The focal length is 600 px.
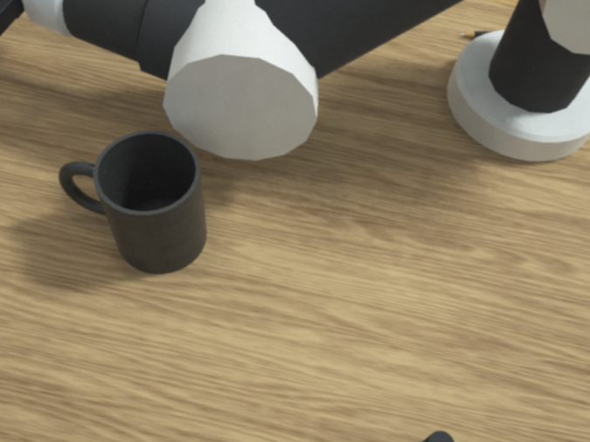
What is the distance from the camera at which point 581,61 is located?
0.49m

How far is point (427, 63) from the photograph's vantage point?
614mm

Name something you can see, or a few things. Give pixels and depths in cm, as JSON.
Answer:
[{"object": "mug", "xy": [147, 186], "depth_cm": 48.4}]

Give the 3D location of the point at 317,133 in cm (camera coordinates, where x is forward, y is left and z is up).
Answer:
(55.6, -2.1, 8.1)

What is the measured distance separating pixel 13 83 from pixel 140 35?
20.2 centimetres

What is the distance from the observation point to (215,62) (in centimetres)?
39.1

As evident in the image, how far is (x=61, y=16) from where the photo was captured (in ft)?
1.45

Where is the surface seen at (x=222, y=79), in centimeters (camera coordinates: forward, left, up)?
(40.4, 4.8, 9.4)

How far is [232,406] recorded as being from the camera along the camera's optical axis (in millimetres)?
420

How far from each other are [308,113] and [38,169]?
0.24 meters

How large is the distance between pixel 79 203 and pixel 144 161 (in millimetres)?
61

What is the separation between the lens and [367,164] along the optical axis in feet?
1.77

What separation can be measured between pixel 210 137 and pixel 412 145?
19.9 cm

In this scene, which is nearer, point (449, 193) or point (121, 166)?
point (121, 166)

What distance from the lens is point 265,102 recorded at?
16.54 inches

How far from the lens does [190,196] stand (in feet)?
1.34

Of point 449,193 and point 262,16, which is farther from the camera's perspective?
point 449,193

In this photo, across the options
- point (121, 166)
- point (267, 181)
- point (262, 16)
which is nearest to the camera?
point (262, 16)
